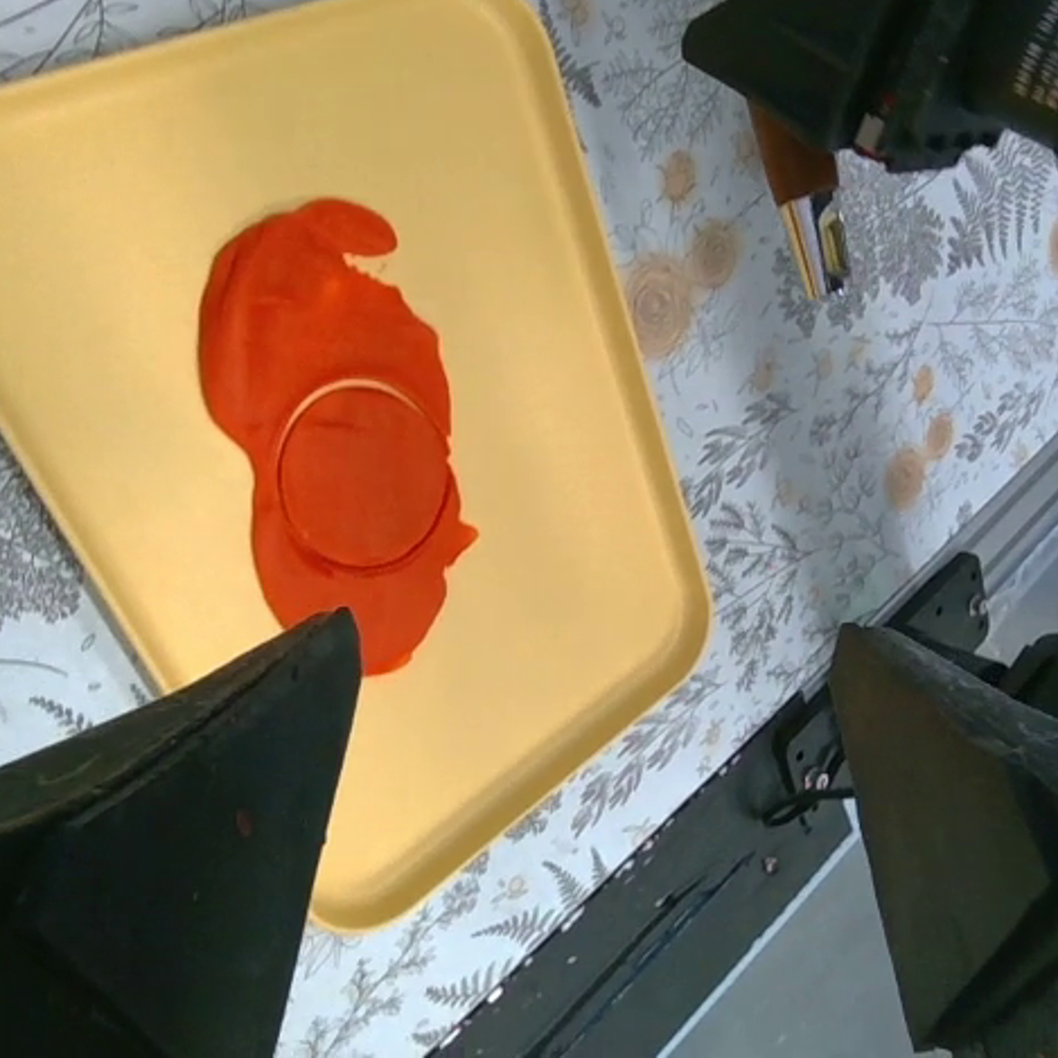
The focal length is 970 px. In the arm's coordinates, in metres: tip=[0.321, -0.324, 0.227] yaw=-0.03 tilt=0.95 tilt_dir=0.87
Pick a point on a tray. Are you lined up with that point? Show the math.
Tray: pixel (71, 188)
Spot straight below the gripper: (174, 494)
Error right in the image ≈ -0.023 m
Error up in the image ≈ 0.090 m
Image right, in the arm's axes = (cos(yaw), sin(yaw)) = (cos(-0.03), sin(-0.03)) = (1.000, -0.030)
Image up, in the arm's axes = (-sin(yaw), cos(yaw)) = (0.030, 1.000)
Move = error right · image right + error up · image up = -0.023 · (1.000, -0.030) + 0.090 · (0.030, 1.000) = (-0.020, 0.091) m
Target = tip + move = (0.321, -0.324) + (-0.020, 0.091) = (0.301, -0.233) m
Length of the move = √((-0.020)² + 0.091²) = 0.093 m
Lined up (within 0.02 m)? 0.093 ≥ 0.02, so no
